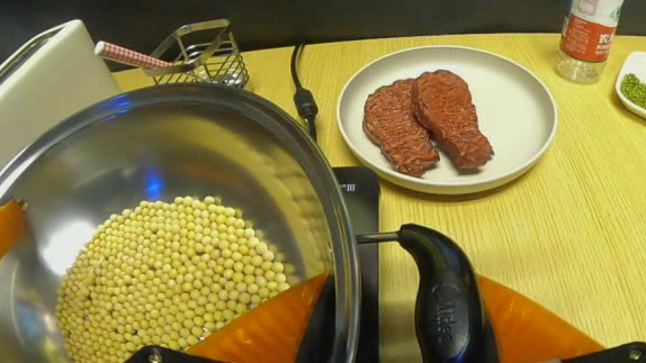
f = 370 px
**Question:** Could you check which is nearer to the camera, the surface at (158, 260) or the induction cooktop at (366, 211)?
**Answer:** surface at (158, 260)

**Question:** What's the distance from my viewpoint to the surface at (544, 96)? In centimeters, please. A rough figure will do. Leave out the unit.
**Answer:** 29

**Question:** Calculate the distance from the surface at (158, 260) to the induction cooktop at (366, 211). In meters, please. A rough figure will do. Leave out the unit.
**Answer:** 0.15

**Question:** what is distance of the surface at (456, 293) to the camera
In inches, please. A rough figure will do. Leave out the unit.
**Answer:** 4

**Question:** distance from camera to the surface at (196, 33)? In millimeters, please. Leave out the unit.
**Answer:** 406

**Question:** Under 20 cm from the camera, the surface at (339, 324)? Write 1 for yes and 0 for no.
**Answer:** 1

